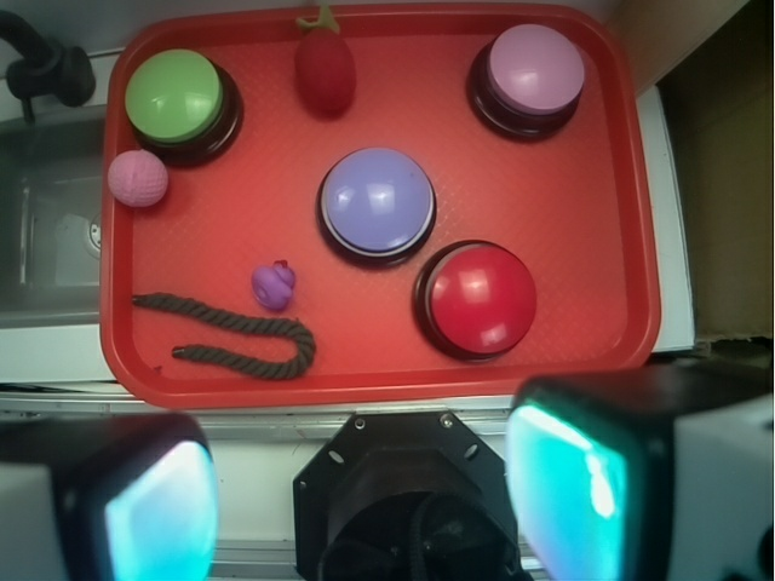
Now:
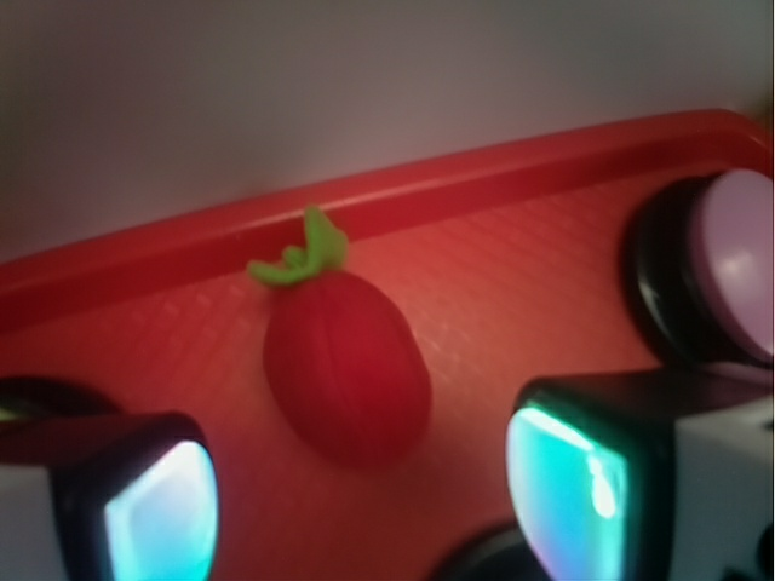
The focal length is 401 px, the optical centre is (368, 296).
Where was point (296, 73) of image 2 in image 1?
out of view
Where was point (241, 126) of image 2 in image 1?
out of view
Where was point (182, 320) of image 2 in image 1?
[277, 50]
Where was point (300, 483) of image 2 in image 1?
[310, 120]
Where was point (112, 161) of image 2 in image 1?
out of view
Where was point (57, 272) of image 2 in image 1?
[232, 18]
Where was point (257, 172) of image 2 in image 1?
out of view
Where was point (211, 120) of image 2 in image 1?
out of view
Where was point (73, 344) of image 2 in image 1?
[231, 50]
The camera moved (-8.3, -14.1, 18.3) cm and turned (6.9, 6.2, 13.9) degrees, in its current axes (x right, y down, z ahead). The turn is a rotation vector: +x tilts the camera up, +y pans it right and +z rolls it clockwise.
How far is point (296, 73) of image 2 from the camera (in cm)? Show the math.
Same point in image 1: out of view, so can't triangulate
Depth: about 9.6 cm
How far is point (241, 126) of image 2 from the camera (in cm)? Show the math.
Same point in image 1: out of view, so can't triangulate
Depth: about 10.6 cm
